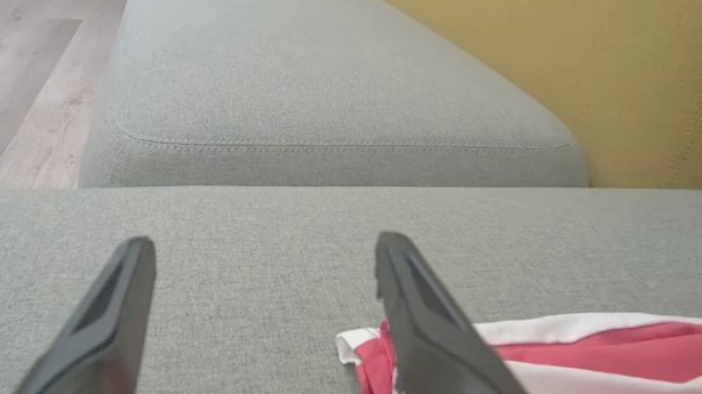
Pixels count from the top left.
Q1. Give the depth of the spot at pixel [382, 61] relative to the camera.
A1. Estimated at 28.3 inches.

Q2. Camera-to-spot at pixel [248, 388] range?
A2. Looks like 8.8 inches.

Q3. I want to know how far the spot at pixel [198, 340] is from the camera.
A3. Roughly 9.5 inches from the viewpoint.

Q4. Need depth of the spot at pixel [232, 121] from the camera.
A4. Depth: 21.8 inches.

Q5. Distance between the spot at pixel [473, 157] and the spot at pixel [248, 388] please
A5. The distance is about 17.7 inches.

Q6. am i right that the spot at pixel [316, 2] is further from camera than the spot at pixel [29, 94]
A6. No

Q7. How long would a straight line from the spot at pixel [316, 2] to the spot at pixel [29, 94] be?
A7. That's roughly 34.2 inches.

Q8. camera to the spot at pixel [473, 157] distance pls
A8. The depth is 24.4 inches.

